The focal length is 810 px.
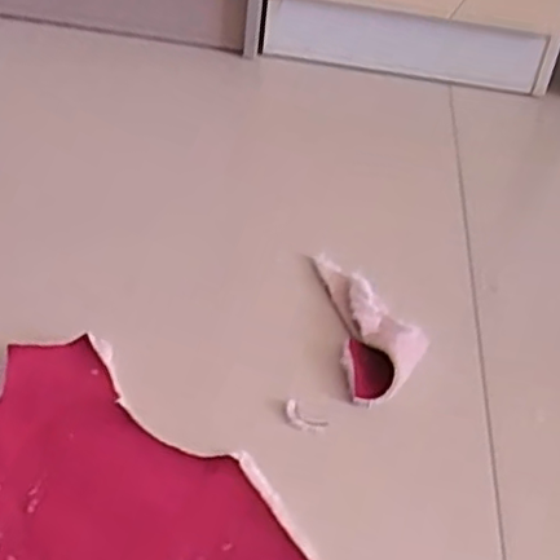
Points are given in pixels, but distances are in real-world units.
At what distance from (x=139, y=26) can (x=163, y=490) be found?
0.687 meters

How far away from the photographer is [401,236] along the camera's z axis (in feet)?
3.664

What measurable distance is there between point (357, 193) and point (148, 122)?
0.301 metres

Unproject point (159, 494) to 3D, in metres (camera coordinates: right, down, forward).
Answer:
(-0.073, 0.131, 0.492)

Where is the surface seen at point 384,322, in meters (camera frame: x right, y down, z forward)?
(0.083, 0.034, 0.639)

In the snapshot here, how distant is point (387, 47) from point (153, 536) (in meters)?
0.670

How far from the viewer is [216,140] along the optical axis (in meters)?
1.099

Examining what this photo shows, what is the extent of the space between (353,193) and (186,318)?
1.046 feet

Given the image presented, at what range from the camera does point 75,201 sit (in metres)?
1.170

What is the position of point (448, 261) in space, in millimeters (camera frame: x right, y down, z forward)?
(224, -24, 1075)

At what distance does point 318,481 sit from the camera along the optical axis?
0.537m

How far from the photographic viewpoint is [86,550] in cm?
45.8

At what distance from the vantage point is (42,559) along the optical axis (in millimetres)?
451

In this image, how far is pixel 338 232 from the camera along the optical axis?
1165 millimetres

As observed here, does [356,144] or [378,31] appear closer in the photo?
[378,31]

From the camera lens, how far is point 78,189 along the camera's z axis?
1.160 metres

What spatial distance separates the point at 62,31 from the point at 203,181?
0.893 feet

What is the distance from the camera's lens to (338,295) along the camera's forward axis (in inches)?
26.28

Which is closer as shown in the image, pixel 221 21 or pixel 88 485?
pixel 88 485

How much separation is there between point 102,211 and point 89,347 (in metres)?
0.628

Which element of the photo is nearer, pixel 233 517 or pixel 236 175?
pixel 233 517

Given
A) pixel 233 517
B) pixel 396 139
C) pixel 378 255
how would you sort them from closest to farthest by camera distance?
pixel 233 517, pixel 396 139, pixel 378 255

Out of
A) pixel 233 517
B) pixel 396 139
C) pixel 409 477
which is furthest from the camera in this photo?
pixel 396 139
